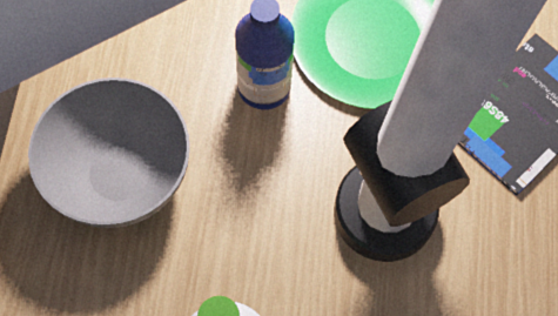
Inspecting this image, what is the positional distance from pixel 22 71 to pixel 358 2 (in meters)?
0.732

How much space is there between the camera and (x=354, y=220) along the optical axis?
89.8 centimetres

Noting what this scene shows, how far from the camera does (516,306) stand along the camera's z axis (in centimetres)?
90.1

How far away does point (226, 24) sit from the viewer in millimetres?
1028

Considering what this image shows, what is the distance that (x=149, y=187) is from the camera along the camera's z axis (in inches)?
36.96

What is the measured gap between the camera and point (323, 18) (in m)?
1.026

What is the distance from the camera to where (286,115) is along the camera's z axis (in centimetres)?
98.2

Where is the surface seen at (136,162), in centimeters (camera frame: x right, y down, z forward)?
(-15.8, 0.5, 95.2)

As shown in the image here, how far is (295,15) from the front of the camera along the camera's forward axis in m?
1.018

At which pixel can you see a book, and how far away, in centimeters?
[532,114], 97.8 centimeters

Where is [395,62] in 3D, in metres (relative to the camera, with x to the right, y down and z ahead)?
(0.137, -0.112, 1.007)

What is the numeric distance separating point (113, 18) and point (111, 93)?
23.59 inches

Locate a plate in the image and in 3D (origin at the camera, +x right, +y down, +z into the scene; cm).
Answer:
[361, 29], at (9.8, -15.3, 102.4)

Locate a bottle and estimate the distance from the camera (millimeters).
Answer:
(264, 54), 875 millimeters

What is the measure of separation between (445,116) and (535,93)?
386 mm

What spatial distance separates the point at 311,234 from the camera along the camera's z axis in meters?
0.927
